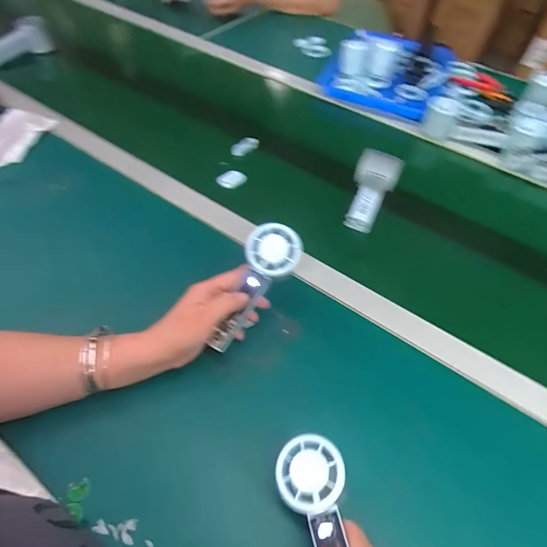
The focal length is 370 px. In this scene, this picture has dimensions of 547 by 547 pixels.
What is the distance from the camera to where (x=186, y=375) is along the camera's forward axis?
416 millimetres

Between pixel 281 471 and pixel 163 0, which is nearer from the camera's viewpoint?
pixel 281 471

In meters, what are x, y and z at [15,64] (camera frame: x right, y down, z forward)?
(-0.570, -0.461, 0.815)

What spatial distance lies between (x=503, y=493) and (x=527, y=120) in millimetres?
646

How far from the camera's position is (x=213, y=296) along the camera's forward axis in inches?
15.41

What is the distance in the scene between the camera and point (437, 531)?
1.534 feet

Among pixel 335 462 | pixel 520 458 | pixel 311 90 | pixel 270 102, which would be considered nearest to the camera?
pixel 335 462

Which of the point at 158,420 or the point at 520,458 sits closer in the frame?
the point at 158,420

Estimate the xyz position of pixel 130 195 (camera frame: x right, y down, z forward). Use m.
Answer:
(-0.239, -0.131, 0.619)

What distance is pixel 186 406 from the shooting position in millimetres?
409

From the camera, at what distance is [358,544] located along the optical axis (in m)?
0.282

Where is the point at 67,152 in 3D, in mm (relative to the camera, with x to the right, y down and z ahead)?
(-345, -204, 621)

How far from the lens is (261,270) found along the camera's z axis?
15.69 inches

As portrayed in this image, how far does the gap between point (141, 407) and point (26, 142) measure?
1.674ft

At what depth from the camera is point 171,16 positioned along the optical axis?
1.034 metres

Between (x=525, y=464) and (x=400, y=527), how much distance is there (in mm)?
175

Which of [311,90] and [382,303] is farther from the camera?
[311,90]

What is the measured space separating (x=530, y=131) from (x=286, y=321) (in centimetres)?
59.3

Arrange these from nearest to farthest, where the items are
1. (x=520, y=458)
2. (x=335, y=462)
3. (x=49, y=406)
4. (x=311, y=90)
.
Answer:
1. (x=335, y=462)
2. (x=49, y=406)
3. (x=520, y=458)
4. (x=311, y=90)

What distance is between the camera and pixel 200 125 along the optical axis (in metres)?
1.037

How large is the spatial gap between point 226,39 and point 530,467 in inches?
44.67

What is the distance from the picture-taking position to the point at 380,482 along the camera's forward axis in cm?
50.1

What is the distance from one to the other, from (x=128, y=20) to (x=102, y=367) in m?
0.883
